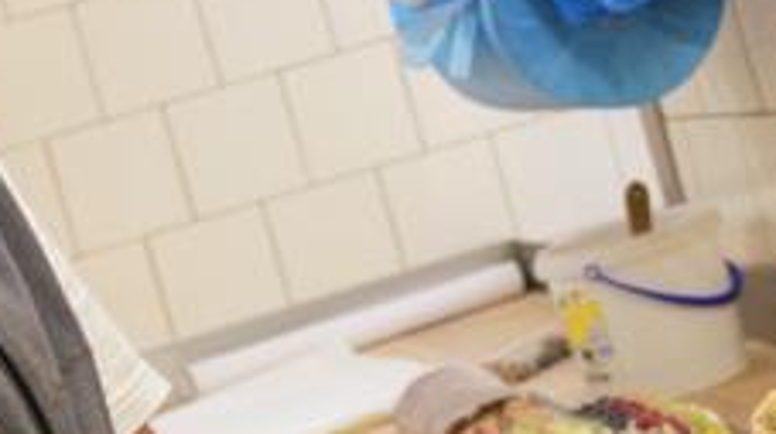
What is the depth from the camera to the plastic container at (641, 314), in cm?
253.9
